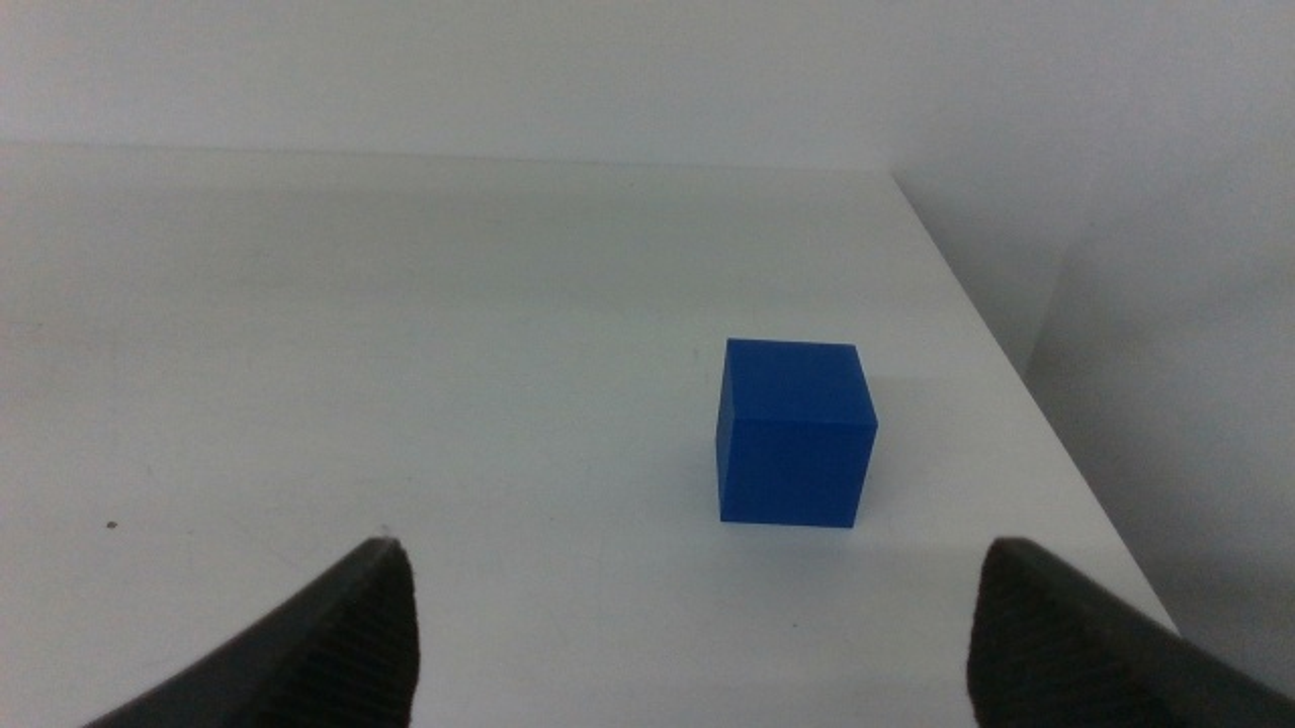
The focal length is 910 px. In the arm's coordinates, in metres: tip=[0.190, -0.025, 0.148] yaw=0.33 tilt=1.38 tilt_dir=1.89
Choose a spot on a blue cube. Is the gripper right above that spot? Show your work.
Blue cube: at (796, 429)
Spot straight below the gripper: below the picture
Offset right in the picture ≈ 0.048 m
Offset up in the picture ≈ 0.167 m
Picture right, in the arm's axes = (cos(yaw), sin(yaw)) = (cos(0.33), sin(0.33)) = (0.946, 0.324)
Picture up, in the arm's axes = (-sin(yaw), cos(yaw)) = (-0.324, 0.946)
Move = offset right × picture right + offset up × picture up = 0.048 × (0.946, 0.324) + 0.167 × (-0.324, 0.946) = (-0.009, 0.174) m
Goal = tip + move = (0.190, -0.025) + (-0.009, 0.174) = (0.181, 0.149) m
Distance to move = √((-0.009)² + 0.174²) = 0.174 m
Lined up (within 0.02 m)? 0.174 ≥ 0.02, so no
